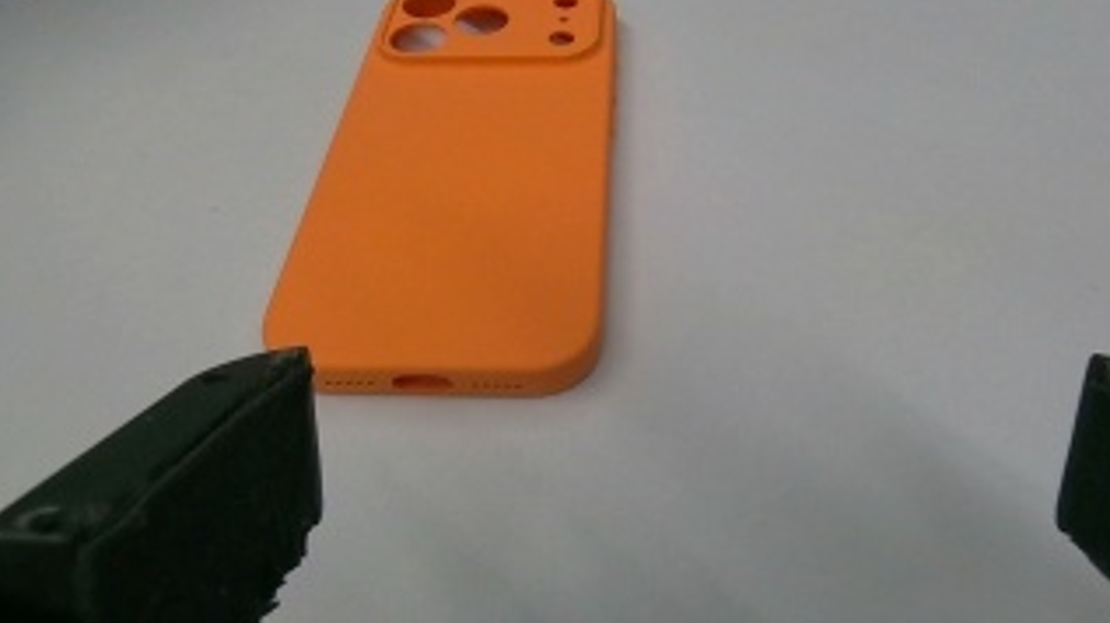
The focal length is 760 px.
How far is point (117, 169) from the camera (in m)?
0.22
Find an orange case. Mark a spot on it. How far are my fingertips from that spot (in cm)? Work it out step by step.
Where the fingertips would meet: pixel (672, 359), depth: about 11.2 cm
Orange case: pixel (453, 201), depth: about 18.8 cm
Forward = object depth - fingertip depth = 18.8 - 11.2 = 7.6 cm
Right of the fingertips: about -4.8 cm
Down from the fingertips: about -3.5 cm
Straight-line distance = sqrt(forward^2 + right^2 + down^2) = sqrt(7.6^2 + (-4.8)^2 + (-3.5)^2) = 9.6 cm
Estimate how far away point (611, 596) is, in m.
0.14
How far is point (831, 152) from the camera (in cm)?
21.4
